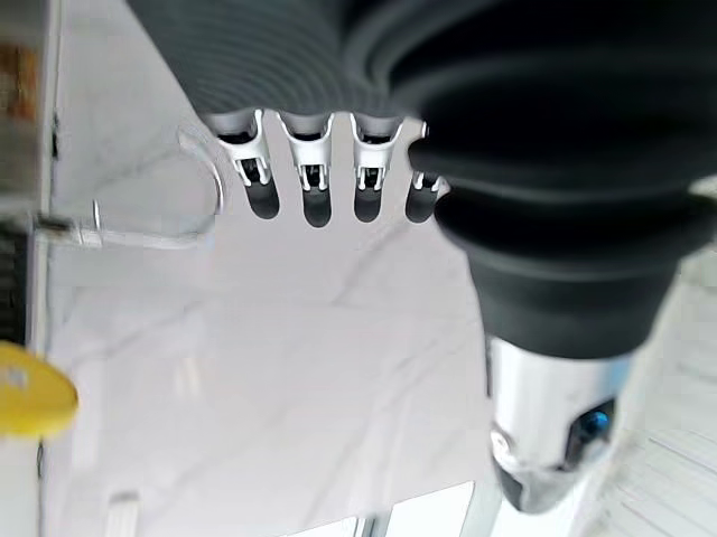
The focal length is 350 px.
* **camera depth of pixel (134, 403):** 33 inches
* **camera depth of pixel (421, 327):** 48 inches
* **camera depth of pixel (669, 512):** 78 inches
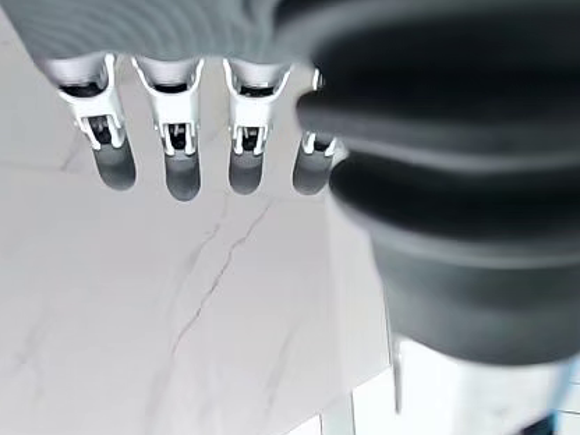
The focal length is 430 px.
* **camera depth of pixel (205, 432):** 40 inches
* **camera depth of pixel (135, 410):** 34 inches
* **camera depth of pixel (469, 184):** 2 inches
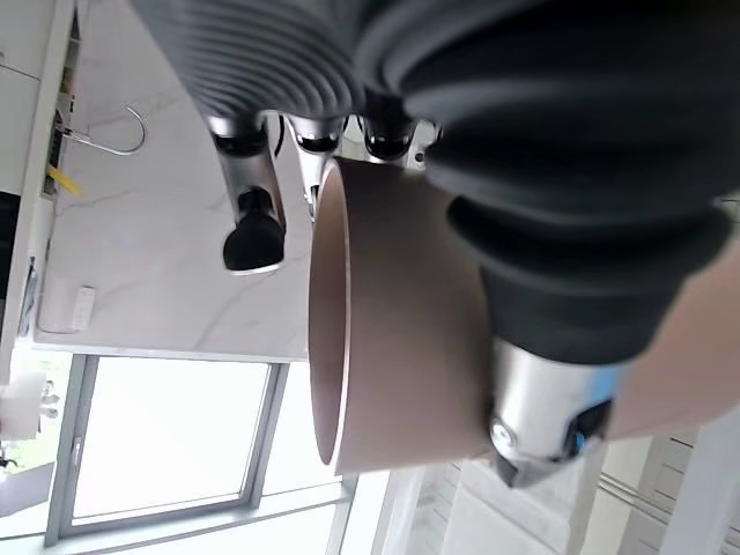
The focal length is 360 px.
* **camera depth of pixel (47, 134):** 47 inches
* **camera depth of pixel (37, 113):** 46 inches
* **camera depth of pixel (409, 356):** 3 inches
